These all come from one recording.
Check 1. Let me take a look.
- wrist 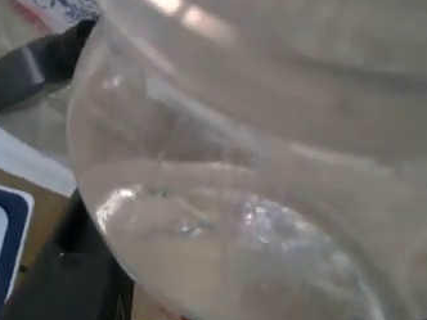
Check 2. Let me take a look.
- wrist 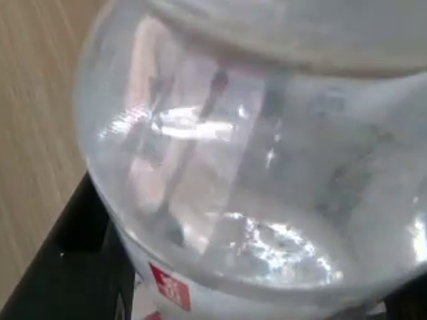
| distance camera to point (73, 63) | 390 mm. |
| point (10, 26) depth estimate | 394 mm. |
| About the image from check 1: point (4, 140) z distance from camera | 318 mm. |
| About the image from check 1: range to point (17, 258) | 325 mm. |
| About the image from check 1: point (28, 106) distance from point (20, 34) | 76 mm. |
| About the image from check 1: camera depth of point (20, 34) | 418 mm. |
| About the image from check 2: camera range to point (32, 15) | 404 mm. |
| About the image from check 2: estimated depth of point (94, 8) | 421 mm. |
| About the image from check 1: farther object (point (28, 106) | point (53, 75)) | Point (28, 106). |
